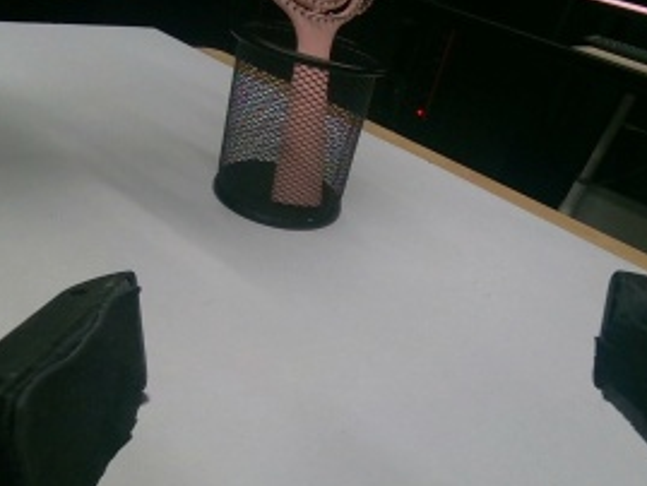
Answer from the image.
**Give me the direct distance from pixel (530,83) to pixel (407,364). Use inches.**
65.2 inches

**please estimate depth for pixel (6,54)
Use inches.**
17.5 inches

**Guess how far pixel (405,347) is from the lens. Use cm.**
24.5 centimetres

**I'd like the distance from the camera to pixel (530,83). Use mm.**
1665 millimetres

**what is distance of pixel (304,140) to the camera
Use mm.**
287 millimetres

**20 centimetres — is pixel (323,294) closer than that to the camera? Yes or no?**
no

